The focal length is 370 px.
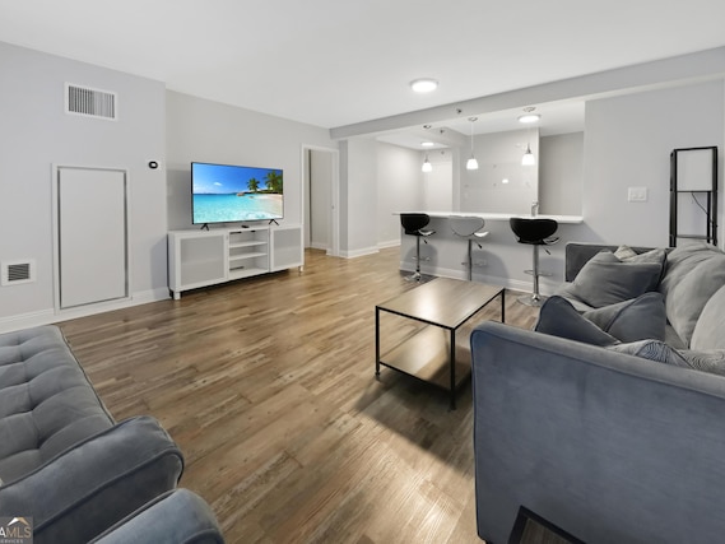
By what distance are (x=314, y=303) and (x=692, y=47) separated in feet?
14.1

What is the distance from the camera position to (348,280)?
530 centimetres

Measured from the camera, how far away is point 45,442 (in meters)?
1.07

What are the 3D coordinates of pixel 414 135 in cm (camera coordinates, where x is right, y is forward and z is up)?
(101, 722, 263)

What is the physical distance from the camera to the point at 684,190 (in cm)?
356

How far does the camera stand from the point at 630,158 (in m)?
3.99

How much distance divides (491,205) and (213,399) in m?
6.85

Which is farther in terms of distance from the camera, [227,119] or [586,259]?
[227,119]

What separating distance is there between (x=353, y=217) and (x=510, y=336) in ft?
20.4

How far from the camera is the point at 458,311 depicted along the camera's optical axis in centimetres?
242

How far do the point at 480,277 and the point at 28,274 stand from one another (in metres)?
5.05

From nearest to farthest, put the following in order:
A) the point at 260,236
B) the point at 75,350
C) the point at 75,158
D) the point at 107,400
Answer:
the point at 107,400
the point at 75,350
the point at 75,158
the point at 260,236

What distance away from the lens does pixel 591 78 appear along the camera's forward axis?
13.1 ft

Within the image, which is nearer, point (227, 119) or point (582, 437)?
point (582, 437)

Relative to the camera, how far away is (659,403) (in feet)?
2.91

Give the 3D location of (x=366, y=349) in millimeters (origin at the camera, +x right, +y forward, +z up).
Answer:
(29, 2918, -609)

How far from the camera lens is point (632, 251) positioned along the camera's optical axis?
111 inches

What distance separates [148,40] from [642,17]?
13.1 ft

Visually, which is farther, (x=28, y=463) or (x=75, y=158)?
(x=75, y=158)

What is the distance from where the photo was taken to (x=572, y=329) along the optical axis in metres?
1.18

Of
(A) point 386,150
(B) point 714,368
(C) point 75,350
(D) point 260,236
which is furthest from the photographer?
(A) point 386,150

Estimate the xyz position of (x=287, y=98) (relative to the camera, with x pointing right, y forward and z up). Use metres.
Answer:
(-1.00, 4.95, 2.30)

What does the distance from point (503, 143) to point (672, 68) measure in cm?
383
